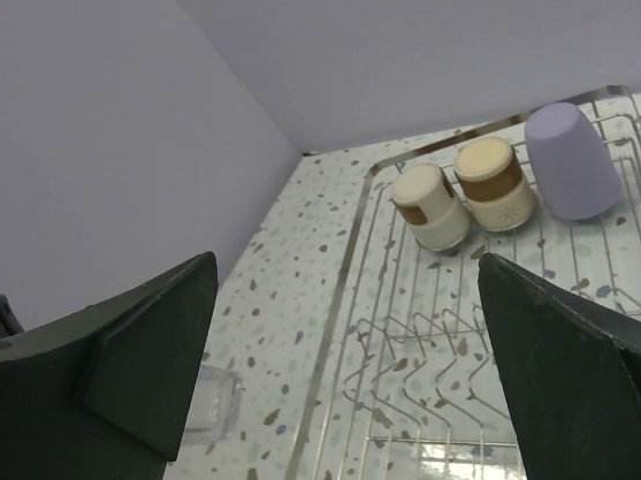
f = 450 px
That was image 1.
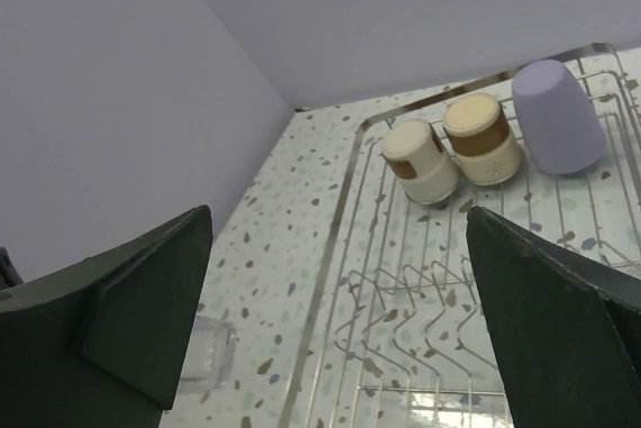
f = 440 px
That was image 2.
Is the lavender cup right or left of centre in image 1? right
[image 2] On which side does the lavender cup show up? right
